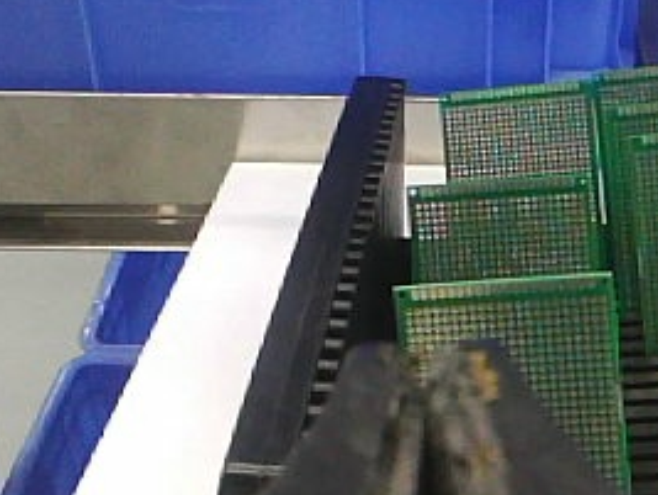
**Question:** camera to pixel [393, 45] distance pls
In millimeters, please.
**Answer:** About 600 mm from the camera.

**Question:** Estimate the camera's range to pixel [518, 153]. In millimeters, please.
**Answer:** Approximately 469 mm.

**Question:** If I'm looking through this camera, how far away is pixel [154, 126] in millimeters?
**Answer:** Approximately 631 mm.

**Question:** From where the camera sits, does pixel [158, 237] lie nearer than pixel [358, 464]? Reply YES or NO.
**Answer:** NO

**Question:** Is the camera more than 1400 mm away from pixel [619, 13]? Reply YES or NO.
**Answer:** NO

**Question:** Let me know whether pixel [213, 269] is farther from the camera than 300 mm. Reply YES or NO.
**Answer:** YES

